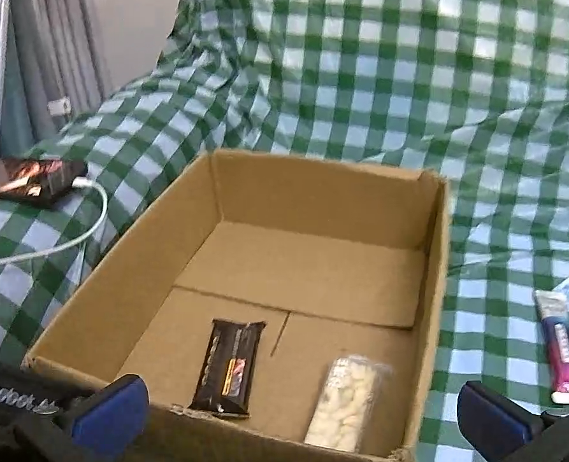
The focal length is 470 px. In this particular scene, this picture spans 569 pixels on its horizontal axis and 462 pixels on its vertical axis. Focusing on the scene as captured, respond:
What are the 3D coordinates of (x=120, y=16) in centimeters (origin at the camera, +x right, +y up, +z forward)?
(-39.6, 52.3, 102.4)

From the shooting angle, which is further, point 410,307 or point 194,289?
point 194,289

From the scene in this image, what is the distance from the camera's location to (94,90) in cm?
108.1

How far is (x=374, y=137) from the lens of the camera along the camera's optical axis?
2.393 ft

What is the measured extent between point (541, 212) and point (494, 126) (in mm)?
142

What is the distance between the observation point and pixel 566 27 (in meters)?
0.58

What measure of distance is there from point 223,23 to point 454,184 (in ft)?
1.54

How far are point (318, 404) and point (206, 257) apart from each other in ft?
0.83

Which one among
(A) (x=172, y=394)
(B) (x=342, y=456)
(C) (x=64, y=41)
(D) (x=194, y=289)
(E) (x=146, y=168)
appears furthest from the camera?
(C) (x=64, y=41)

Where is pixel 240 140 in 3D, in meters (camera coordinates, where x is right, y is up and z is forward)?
(-0.070, 0.144, 0.744)

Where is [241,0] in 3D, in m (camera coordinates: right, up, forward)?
(-0.075, 0.389, 0.734)

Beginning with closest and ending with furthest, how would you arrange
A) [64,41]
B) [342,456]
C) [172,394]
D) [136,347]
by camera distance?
[342,456]
[172,394]
[136,347]
[64,41]

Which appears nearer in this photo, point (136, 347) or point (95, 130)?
point (136, 347)

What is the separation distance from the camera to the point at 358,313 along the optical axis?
1.525ft

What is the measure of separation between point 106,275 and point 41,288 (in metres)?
0.07

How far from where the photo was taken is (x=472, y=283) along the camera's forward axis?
524 millimetres

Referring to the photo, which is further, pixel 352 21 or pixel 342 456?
pixel 352 21

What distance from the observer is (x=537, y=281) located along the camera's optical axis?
0.51 metres

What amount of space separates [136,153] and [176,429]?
37.4 centimetres

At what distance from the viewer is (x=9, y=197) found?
1.432ft

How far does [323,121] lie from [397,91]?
13.0 cm

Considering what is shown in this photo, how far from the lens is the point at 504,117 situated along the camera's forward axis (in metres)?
0.62

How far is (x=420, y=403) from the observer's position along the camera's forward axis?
25.9 centimetres
